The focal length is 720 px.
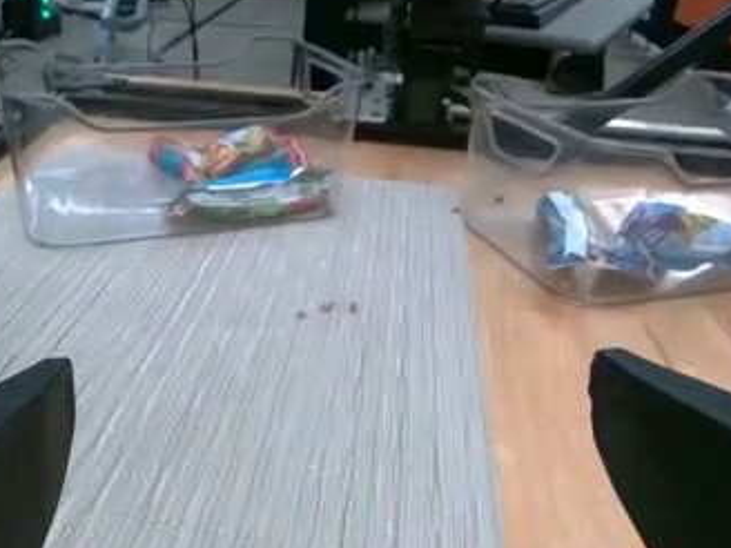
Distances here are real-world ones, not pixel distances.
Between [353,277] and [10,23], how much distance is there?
3.88m

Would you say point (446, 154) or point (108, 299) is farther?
point (446, 154)

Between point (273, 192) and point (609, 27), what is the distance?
31.00 inches

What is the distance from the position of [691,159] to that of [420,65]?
268 millimetres

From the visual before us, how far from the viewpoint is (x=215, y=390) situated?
13.64 inches

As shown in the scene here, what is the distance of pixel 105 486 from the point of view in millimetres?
283

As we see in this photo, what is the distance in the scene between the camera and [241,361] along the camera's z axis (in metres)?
0.37

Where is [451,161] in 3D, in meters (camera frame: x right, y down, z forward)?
(0.077, -0.105, 0.688)

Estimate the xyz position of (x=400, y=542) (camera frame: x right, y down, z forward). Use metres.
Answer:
(0.012, 0.102, 0.283)

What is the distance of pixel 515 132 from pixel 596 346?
0.472ft

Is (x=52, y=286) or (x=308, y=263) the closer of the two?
(x=52, y=286)

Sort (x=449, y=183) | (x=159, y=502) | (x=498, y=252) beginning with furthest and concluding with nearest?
(x=449, y=183) > (x=498, y=252) > (x=159, y=502)

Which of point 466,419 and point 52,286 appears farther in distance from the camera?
point 52,286

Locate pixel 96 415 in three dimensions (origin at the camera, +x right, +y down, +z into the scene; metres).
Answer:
(-0.123, 0.065, 0.319)

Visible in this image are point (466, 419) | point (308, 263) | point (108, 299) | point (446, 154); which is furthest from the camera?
point (446, 154)

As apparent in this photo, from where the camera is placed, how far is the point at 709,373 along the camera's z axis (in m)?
0.42

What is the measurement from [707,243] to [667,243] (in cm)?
3.1

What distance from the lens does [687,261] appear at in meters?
0.48

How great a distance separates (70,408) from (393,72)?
70.0 cm

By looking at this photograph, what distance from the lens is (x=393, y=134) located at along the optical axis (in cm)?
72.2

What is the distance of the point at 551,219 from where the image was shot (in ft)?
1.52

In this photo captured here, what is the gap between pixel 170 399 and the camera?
33.7 cm

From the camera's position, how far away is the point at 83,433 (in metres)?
0.31
